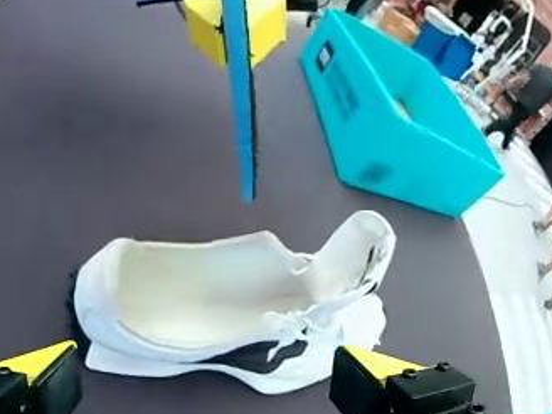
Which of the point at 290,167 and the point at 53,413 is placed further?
the point at 290,167

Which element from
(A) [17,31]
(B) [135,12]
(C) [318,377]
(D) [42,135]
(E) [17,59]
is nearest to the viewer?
(C) [318,377]

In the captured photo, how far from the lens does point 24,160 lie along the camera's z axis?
303 millimetres

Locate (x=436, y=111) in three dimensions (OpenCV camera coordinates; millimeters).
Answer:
(362, -207, 711)

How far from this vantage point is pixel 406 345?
0.40 metres

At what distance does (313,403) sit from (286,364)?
76 mm

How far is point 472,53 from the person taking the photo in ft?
9.79

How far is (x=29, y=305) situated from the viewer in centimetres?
23.2

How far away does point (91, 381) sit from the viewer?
22.6cm

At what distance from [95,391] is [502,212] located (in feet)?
11.63

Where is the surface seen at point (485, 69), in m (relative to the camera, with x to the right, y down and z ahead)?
(2.984, -1.865, 4.033)

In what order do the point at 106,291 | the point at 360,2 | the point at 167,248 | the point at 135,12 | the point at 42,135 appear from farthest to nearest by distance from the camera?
the point at 360,2 > the point at 135,12 > the point at 42,135 > the point at 167,248 > the point at 106,291

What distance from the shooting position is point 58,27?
1.502ft

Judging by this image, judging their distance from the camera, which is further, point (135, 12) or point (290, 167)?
point (135, 12)

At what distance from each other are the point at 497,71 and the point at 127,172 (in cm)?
520.5

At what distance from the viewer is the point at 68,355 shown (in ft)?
0.28

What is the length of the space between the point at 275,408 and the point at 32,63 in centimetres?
53.1

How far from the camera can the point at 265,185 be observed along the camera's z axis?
442 millimetres

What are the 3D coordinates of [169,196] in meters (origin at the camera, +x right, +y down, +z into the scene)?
(-0.113, -0.012, 0.366)

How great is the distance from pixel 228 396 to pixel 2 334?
19.9 cm

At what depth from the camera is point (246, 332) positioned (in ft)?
0.68

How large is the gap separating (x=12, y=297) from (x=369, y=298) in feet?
1.07

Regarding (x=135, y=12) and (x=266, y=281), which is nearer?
(x=266, y=281)
